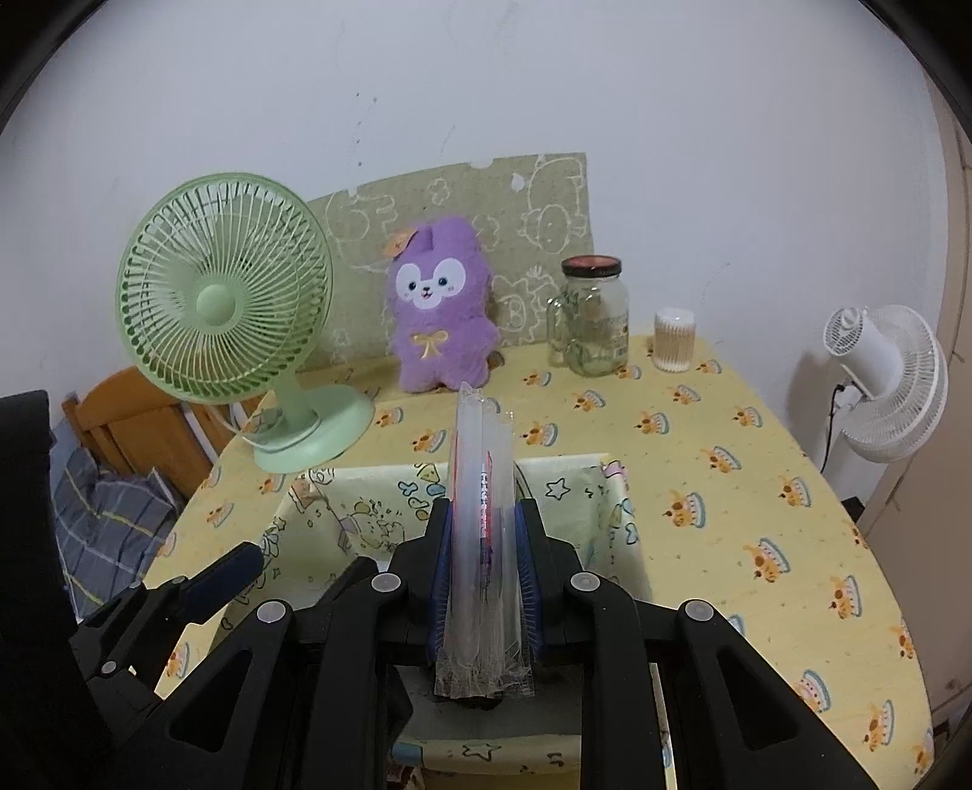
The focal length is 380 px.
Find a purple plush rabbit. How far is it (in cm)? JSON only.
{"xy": [443, 338], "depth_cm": 43.9}
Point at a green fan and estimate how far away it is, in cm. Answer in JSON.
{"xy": [224, 275], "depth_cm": 23.6}
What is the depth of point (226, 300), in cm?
24.1
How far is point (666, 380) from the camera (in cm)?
42.5
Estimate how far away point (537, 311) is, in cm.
53.2
